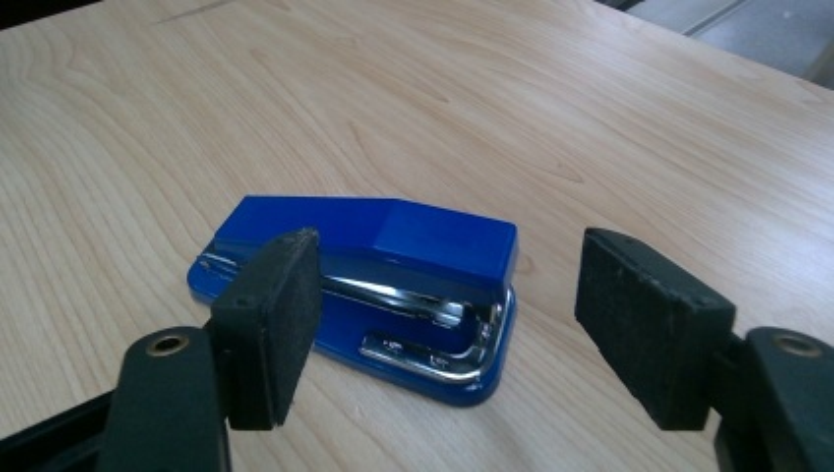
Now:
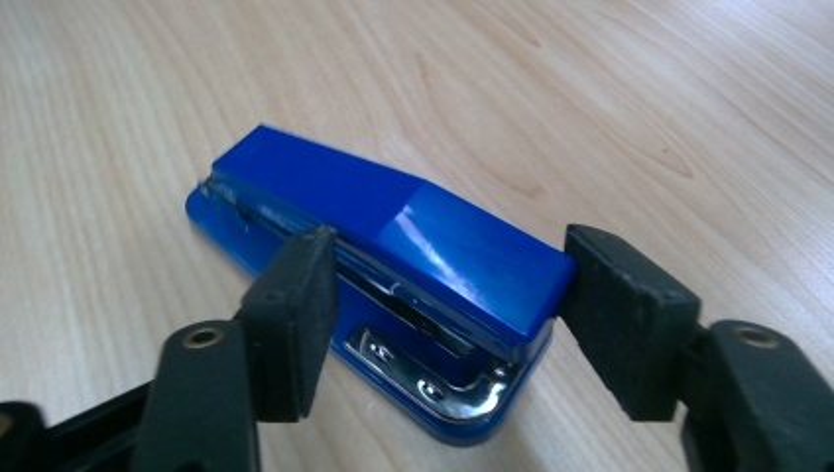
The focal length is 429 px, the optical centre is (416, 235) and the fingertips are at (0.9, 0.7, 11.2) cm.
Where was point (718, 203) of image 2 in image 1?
[607, 199]
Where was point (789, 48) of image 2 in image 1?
[637, 76]
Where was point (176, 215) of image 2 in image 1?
[161, 286]
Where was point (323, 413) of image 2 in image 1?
[318, 421]
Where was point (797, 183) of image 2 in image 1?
[661, 174]
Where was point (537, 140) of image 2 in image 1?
[458, 174]
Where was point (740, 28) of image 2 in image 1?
[599, 66]
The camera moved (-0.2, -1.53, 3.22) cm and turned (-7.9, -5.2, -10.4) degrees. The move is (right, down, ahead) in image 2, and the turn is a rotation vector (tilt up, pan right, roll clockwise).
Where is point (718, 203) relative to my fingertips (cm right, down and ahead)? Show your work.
Same point in image 1: (607, 199)
Lens distortion: small
With the camera's turn undone = (607, 199) rotated by (7.9, 5.2, 10.4) degrees = (668, 177)
Parallax in x = 668 - 718 = -50 px
Pixels from centre = 668 - 416 = 252 px
Depth = (focal length × move right - pixels from centre × move ahead) / parallax = (429 × (-0.2) - 252 × 3.22) / (-50) = (-85.8 - 811.44) / (-50) = -897.24 / (-50) = 17.9 cm
Right of the camera ≈ 12.8 cm
Down from the camera ≈ -1.3 cm
Offset = (right, down, depth) - fingertips = (12.8, -1.3, 17.9) - (0.9, 0.7, 11.2) = (11.9, -2.0, 6.7) cm
Would the fingertips close on that exact spot? no
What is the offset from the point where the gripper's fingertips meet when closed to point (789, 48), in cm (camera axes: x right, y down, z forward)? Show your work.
Same point in image 1: (637, 76)
Lens distortion: small
With the camera's turn undone = (637, 76) rotated by (7.9, 5.2, 10.4) degrees = (738, 46)
Parallax in x = 738 - 789 = -51 px
Pixels from centre = 738 - 416 = 322 px
Depth = (focal length × move right - pixels from centre × move ahead) / parallax = (429 × (-0.2) - 322 × 3.22) / (-51) = (-85.8 - 1036.84) / (-51) = -1122.64 / (-51) = 22.0 cm
Right of the camera ≈ 19.3 cm
Down from the camera ≈ -9.7 cm
Offset = (right, down, depth) - fingertips = (19.3, -9.7, 22.0) - (0.9, 0.7, 11.2) = (18.4, -10.4, 10.8) cm
Would the fingertips close on that exact spot? no
